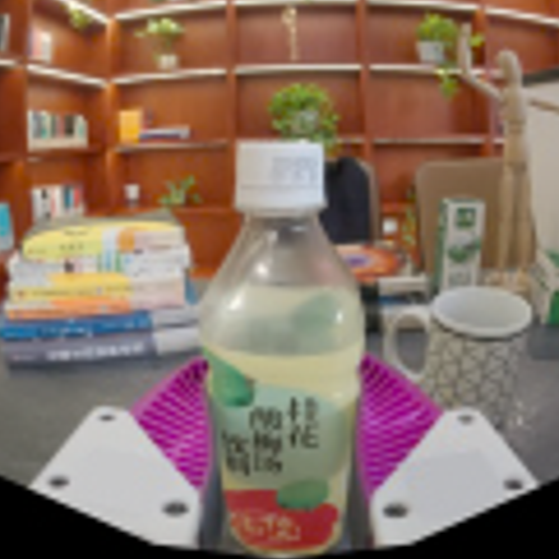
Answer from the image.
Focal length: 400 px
Q: Which one is closer up, the spot at <538, 367> or the spot at <362, 196>?
A: The spot at <538, 367>.
Q: Which one is closer up, the spot at <108, 20> or the spot at <136, 85>?
A: The spot at <108, 20>.
Q: Which one is closer up, the spot at <353, 265> or the spot at <173, 108>?
A: The spot at <353, 265>.
Q: What depth would a depth sensor at the camera report for the spot at <173, 145>?
A: About 7.8 feet.
